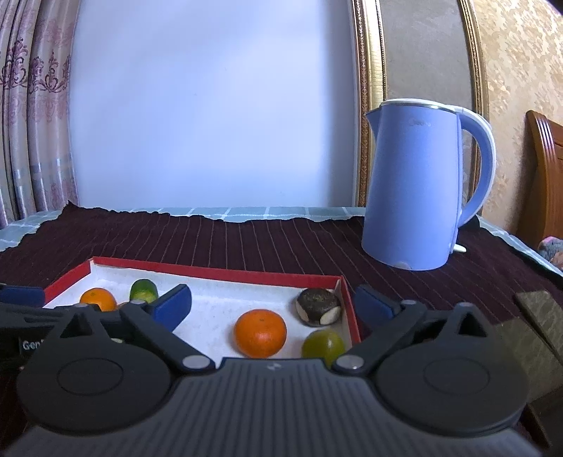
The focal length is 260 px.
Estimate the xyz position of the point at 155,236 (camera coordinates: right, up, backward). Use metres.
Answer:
(-0.211, -0.023, -0.437)

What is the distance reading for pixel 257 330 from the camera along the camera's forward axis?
0.184 metres

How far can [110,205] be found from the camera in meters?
0.946

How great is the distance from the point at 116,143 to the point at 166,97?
0.930ft

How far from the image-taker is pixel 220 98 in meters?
0.746

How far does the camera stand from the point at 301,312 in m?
0.229

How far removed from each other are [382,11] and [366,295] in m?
0.770

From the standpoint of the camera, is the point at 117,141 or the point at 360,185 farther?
the point at 117,141

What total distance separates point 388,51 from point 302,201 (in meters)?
0.527

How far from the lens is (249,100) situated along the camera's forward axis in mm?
735

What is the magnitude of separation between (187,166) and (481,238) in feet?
2.793

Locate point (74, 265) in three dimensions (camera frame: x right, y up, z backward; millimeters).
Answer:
(-312, -66, -320)

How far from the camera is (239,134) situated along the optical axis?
2.545 feet

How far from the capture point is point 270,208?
60.1 cm

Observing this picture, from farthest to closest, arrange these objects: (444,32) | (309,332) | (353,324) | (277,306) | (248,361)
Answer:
(444,32), (277,306), (309,332), (353,324), (248,361)

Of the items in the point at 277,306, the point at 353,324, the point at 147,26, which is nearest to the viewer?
the point at 353,324

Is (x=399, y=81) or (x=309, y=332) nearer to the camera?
(x=309, y=332)

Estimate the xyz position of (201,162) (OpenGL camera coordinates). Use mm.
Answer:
(-234, 201, -825)

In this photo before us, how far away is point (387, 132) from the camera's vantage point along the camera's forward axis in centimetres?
31.3

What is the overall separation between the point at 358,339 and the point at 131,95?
3.317 ft

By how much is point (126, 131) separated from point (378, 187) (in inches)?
35.41

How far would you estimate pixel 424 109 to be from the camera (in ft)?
0.872

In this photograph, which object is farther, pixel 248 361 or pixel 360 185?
pixel 360 185
